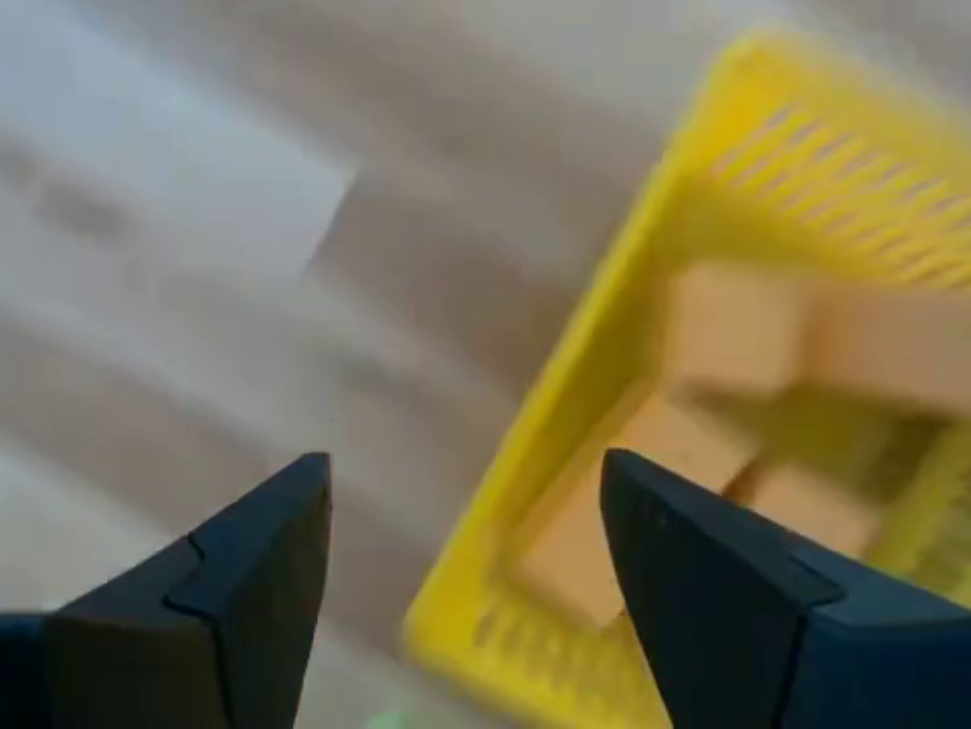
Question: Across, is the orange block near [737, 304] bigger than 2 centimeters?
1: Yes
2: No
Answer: 1

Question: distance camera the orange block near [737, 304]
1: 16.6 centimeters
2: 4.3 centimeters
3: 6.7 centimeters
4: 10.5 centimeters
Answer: 1

